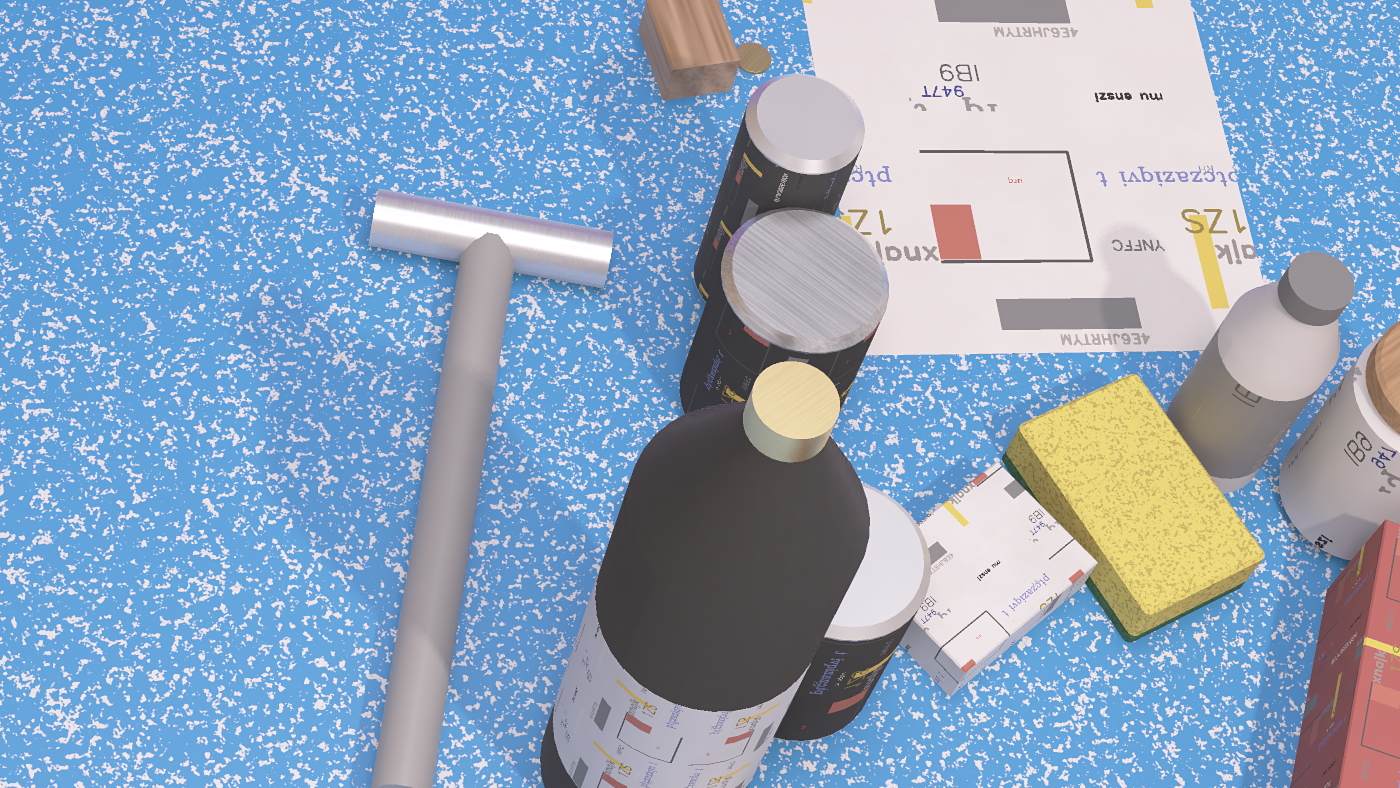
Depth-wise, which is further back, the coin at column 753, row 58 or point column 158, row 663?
the coin at column 753, row 58

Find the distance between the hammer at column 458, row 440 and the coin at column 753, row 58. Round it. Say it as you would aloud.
twenty-eight centimetres

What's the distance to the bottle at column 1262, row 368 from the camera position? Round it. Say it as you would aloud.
one hundred twenty-four centimetres

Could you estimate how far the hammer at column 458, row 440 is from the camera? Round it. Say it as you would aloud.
one hundred twenty-four centimetres

